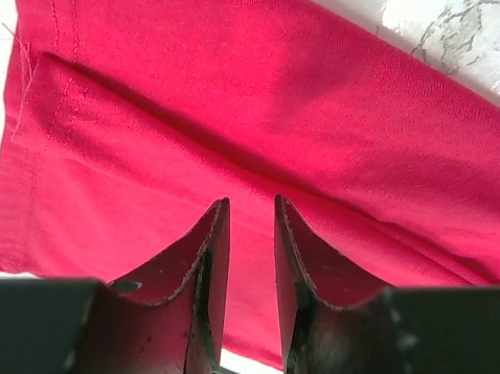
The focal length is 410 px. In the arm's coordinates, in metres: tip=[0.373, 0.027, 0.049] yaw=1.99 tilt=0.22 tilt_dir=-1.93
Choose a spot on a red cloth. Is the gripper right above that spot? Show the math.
Red cloth: pixel (199, 85)
Spot straight below the gripper: (263, 146)
Gap right in the image ≈ -0.025 m
Gap up in the image ≈ 0.030 m
Image right, in the arm's axes = (cos(yaw), sin(yaw)) = (cos(1.99), sin(1.99)) = (-0.407, 0.913)
Image up, in the arm's axes = (-sin(yaw), cos(yaw)) = (-0.913, -0.407)
Move = gap right × image right + gap up × image up = -0.025 × (-0.407, 0.913) + 0.030 × (-0.913, -0.407) = (-0.017, -0.035) m
Goal = tip + move = (0.373, 0.027) + (-0.017, -0.035) = (0.356, -0.008) m
Distance to move = √((-0.017)² + (-0.035)²) = 0.039 m
Lined up (within 0.02 m)? 0.039 ≥ 0.02, so no
